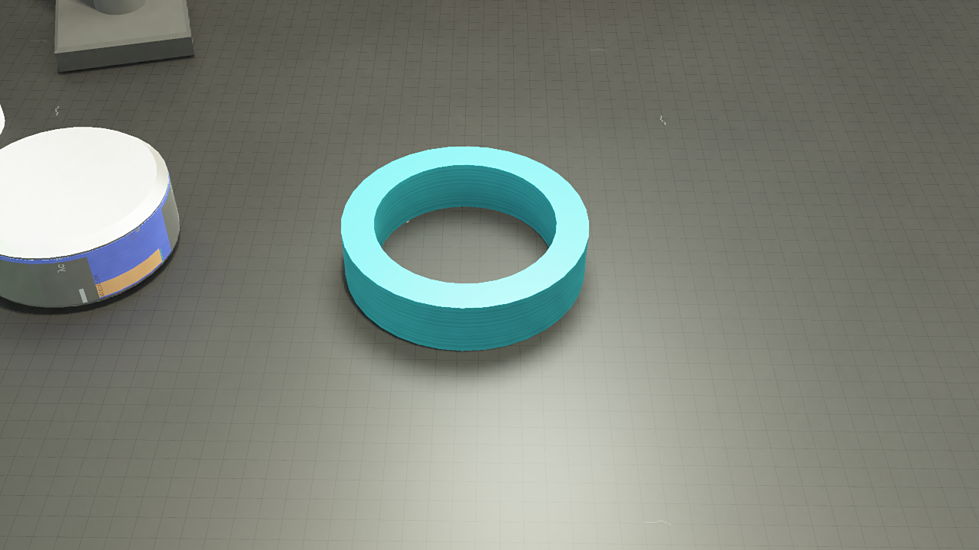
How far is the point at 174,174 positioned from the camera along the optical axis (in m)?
0.51

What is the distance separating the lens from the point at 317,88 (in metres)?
0.57

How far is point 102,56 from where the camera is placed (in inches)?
22.45

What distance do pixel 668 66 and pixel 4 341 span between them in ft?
1.16

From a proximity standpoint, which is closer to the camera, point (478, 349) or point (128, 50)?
point (478, 349)

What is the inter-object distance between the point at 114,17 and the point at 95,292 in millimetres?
209

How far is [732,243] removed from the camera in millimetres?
483

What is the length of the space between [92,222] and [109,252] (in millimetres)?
14

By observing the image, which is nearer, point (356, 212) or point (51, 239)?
point (51, 239)

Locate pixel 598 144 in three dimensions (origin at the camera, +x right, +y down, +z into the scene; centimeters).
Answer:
(5.3, -6.4, 53.4)

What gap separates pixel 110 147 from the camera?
1.536 feet

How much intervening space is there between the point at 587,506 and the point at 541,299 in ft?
0.28

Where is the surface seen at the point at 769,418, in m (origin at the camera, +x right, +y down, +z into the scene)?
(0.105, 0.054, 0.411)

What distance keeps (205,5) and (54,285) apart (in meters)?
0.25

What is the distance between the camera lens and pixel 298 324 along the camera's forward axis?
0.44 metres

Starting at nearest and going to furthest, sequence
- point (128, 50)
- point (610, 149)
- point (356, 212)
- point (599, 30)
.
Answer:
point (356, 212) → point (610, 149) → point (128, 50) → point (599, 30)

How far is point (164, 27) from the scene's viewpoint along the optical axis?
578mm

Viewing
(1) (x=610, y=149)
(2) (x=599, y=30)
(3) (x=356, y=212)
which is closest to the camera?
(3) (x=356, y=212)

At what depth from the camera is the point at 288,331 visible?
0.44 m

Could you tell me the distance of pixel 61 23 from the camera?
0.58 m

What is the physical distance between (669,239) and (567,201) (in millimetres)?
53

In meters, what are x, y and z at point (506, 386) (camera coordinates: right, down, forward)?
(0.007, 0.043, 0.420)

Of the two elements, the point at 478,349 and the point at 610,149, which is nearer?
the point at 478,349
